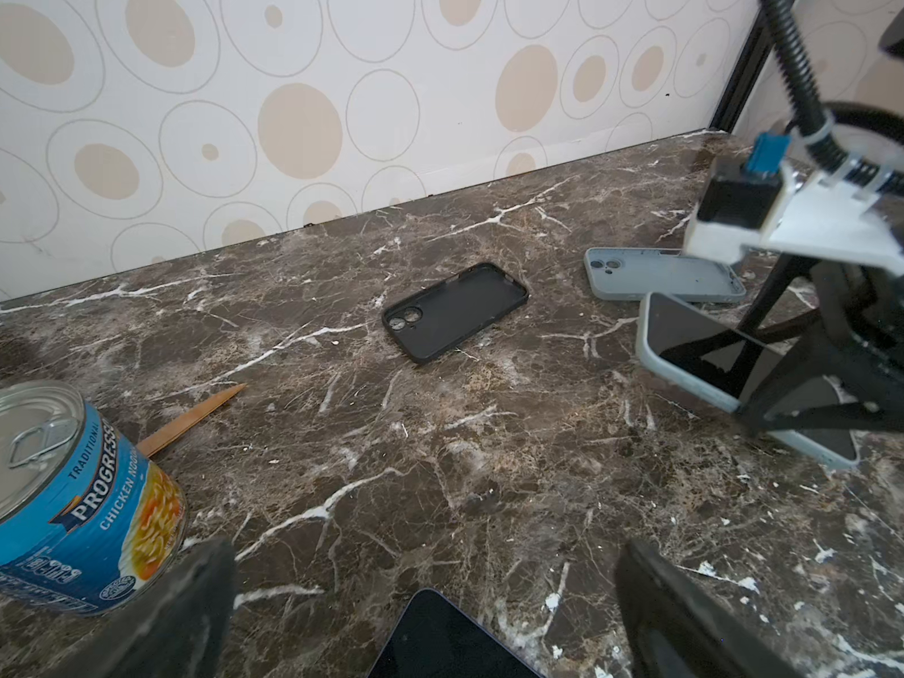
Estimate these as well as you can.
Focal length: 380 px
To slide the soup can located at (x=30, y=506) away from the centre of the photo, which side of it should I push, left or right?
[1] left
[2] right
[2] right

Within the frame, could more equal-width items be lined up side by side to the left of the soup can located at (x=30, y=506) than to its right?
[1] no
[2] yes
[1] no

